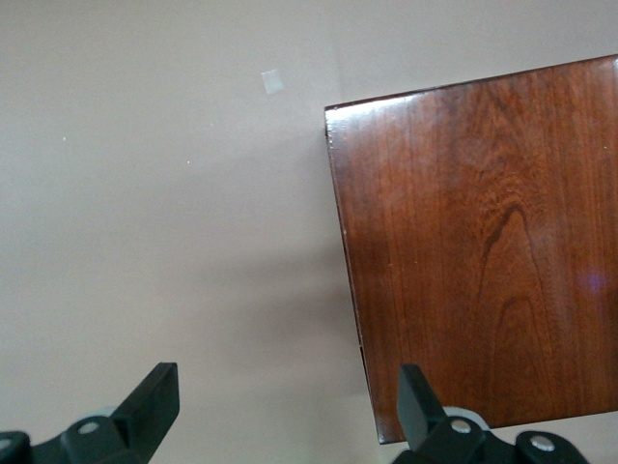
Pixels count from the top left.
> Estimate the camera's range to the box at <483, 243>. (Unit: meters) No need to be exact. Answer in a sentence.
In camera coordinates, the box at <483, 243> has a depth of 0.34 m.
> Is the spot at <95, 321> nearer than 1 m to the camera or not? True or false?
True.
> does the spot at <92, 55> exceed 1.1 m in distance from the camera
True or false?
False.
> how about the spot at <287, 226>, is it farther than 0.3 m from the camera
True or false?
True.
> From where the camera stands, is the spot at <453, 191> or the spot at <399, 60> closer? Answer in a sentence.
Looking at the spot at <453, 191> and the spot at <399, 60>, the camera sits closer to the spot at <453, 191>.
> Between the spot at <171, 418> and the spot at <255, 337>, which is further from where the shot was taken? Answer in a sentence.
Comparing the spot at <171, 418> and the spot at <255, 337>, the more distant object is the spot at <255, 337>.
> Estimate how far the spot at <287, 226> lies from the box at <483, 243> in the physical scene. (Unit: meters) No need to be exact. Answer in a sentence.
distance from the box at <483, 243> to the spot at <287, 226> is roughly 0.28 m
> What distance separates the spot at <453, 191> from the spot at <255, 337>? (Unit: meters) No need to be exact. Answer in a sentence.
The distance from the spot at <453, 191> to the spot at <255, 337> is 0.38 m.
